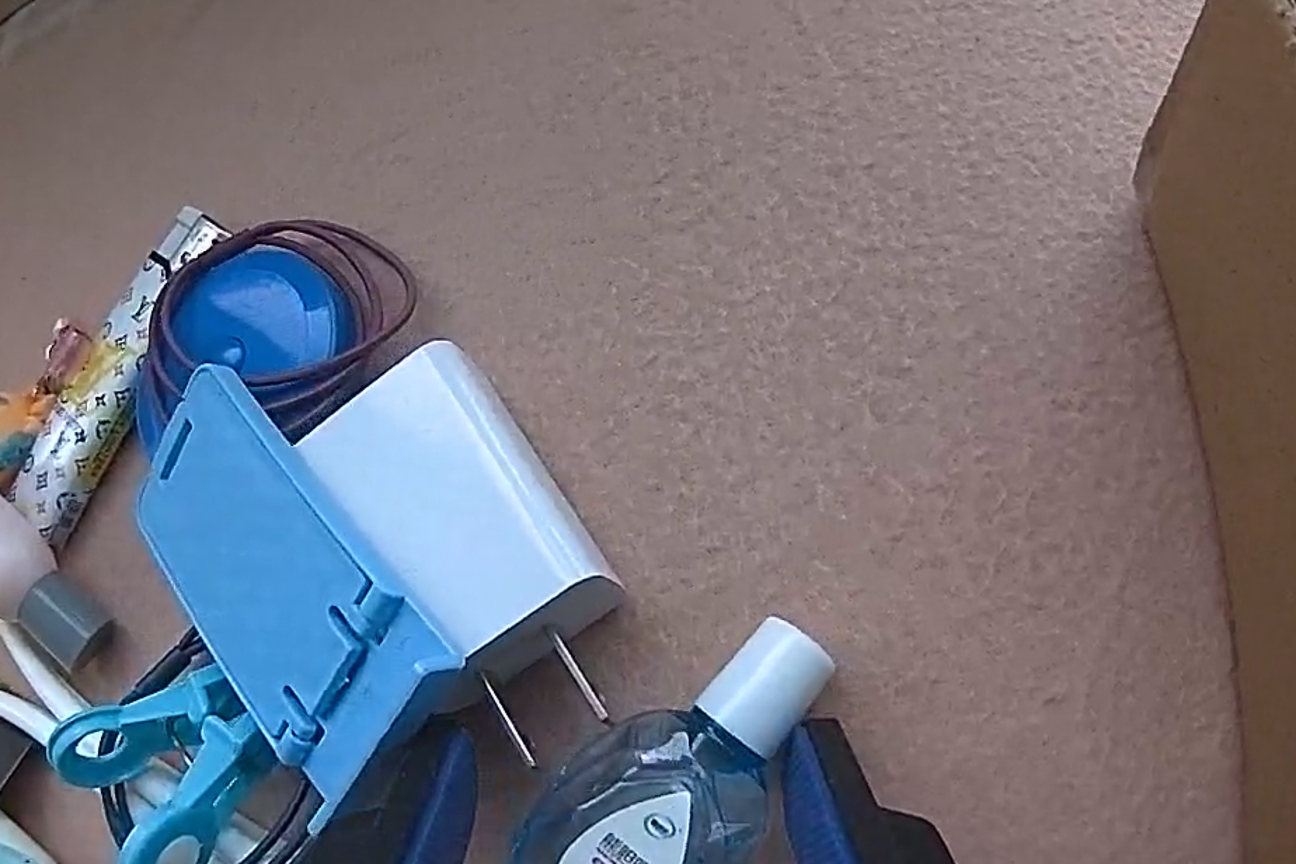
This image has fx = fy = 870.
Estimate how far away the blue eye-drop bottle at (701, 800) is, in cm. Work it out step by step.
Actual size ≈ 2.5 cm
Opposite edges: (616, 728), (755, 846)
Size in the image = √((755 − 616)² + (846 − 728)²) = 182 px
Depth = focal length × actual size / size in the image = 870 × 2.5 / 182 = 12.0 cm
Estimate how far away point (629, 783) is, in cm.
11.2
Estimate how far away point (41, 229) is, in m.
0.197
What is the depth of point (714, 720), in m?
0.113
